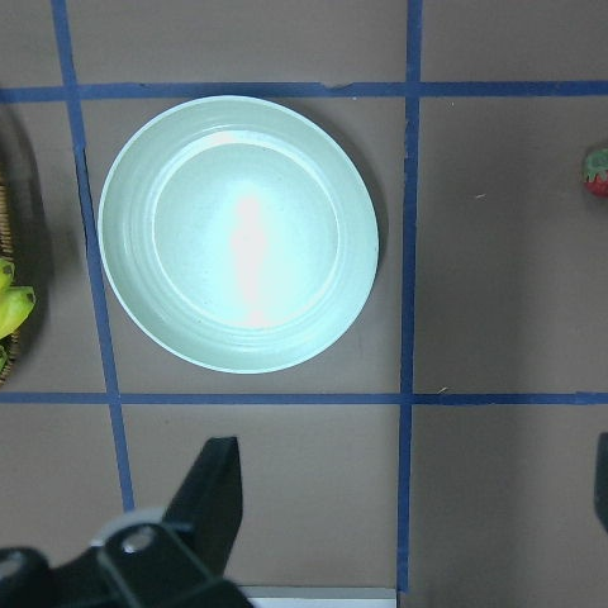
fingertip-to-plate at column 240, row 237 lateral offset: 11.8 cm left.
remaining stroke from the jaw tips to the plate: 28.7 cm.
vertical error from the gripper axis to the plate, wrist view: 2.8 cm up.
